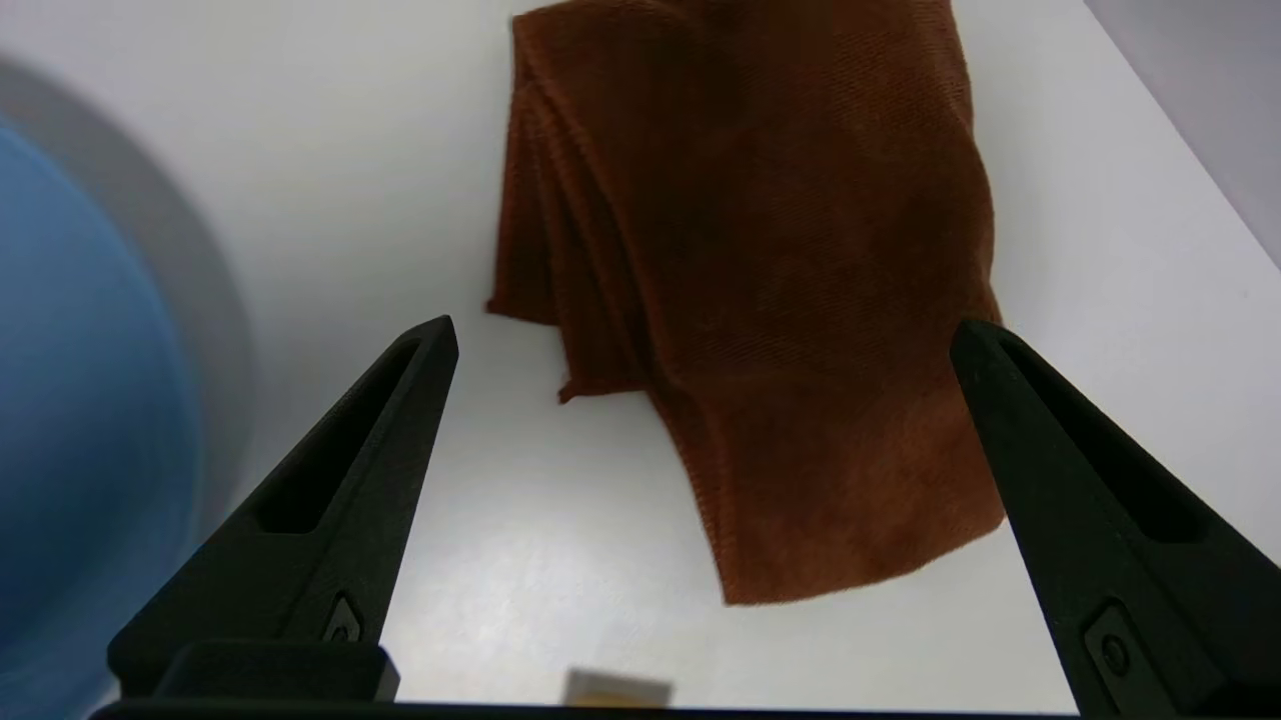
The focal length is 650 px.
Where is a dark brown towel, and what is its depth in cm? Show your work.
Position in the image: (745, 236)
Opposite edges: (489, 305), (992, 294)
Size in pixels = sqrt((992 - 489)**2 + (305 - 294)**2) = 503 px
Real size ~ 15.5 cm
Distance from the camera = focal length * real size / size in pixels = 650 * 15.5 / 503 = 20.0 cm
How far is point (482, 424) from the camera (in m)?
0.21
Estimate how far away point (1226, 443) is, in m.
0.26
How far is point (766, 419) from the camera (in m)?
0.20
